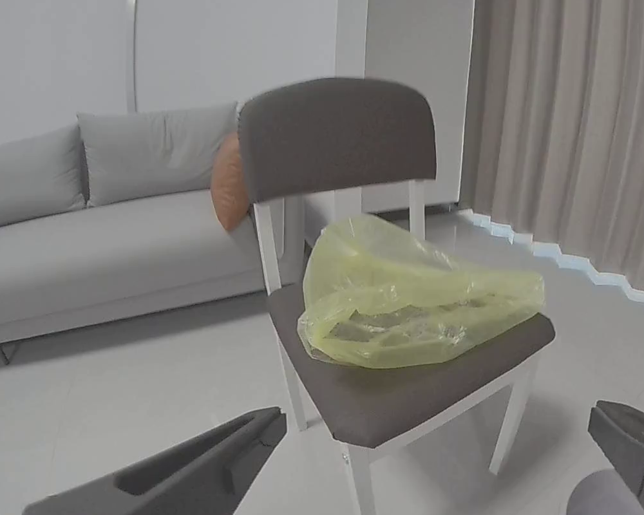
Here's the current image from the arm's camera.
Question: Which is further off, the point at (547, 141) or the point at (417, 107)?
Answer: the point at (547, 141)

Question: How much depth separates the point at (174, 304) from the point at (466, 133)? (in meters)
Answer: roughly 0.91 meters

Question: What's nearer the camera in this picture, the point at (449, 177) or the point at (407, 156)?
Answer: the point at (407, 156)

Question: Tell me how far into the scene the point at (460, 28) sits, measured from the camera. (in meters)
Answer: roughly 1.83 meters

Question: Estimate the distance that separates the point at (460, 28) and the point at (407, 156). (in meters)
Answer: roughly 1.94 meters

